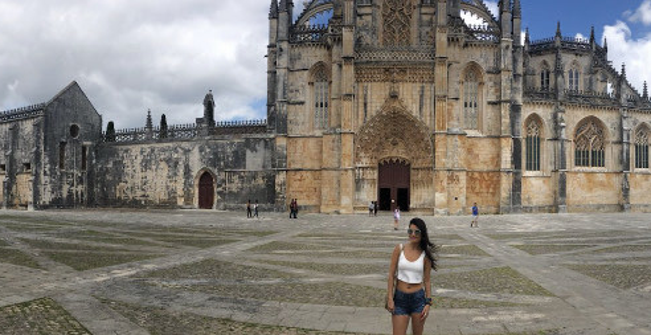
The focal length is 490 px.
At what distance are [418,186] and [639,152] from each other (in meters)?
21.5

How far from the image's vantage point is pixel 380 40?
37.3 metres

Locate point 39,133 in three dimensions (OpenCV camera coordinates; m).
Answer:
(-24.20, -2.94, 40.94)

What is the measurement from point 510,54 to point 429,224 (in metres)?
16.0

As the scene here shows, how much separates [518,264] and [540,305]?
4713 millimetres

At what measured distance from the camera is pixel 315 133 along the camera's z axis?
36422mm

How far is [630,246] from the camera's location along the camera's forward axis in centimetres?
1685

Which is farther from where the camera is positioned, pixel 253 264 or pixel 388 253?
pixel 388 253

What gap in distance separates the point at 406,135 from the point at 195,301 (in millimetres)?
28872

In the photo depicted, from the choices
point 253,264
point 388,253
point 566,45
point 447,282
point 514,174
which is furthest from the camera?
point 566,45

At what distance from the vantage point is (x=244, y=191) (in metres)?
38.6

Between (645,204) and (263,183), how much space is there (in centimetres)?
3223

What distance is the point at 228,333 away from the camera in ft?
22.5

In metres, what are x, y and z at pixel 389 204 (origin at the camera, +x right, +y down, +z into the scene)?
(4.84, 2.76, 37.14)

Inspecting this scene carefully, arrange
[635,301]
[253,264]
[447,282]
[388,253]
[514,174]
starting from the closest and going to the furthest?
[635,301]
[447,282]
[253,264]
[388,253]
[514,174]

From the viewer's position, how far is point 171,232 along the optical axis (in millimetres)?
21547

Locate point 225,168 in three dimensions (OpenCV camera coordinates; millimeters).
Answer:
(-8025, 72, 39237)

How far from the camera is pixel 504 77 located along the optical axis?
35802 mm

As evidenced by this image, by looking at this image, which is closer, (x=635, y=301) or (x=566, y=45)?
(x=635, y=301)

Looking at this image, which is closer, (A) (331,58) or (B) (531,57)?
(A) (331,58)

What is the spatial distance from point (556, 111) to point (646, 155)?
1045 centimetres

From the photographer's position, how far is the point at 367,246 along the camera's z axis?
56.0 feet

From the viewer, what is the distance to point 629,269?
40.1 ft
